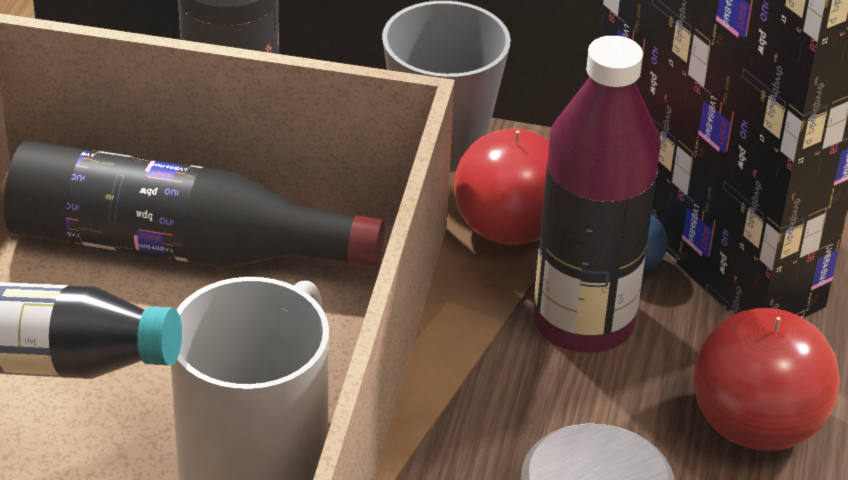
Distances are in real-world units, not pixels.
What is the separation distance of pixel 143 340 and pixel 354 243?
9.06 inches

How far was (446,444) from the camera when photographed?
3.921 ft

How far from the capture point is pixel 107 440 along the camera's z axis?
118.1 cm

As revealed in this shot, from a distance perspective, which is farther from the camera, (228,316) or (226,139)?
(226,139)

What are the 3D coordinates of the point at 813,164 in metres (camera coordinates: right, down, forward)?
(0.224, -0.043, 1.188)

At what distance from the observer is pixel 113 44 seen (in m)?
1.28

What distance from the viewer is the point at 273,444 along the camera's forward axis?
1096mm

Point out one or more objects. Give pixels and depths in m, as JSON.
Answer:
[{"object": "mug", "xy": [251, 351], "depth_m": 1.161}]

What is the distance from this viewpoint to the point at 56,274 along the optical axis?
128.4cm

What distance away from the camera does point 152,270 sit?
129.0 cm

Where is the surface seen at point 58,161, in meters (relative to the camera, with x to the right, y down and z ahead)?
(-0.225, -0.048, 1.273)

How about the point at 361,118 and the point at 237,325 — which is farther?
the point at 361,118

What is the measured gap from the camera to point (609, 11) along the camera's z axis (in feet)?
4.20

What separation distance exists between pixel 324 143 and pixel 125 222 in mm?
134

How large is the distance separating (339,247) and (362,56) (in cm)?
51.3

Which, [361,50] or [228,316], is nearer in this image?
[228,316]

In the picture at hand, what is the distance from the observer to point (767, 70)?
45.87 inches

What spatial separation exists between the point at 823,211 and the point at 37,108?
19.66 inches
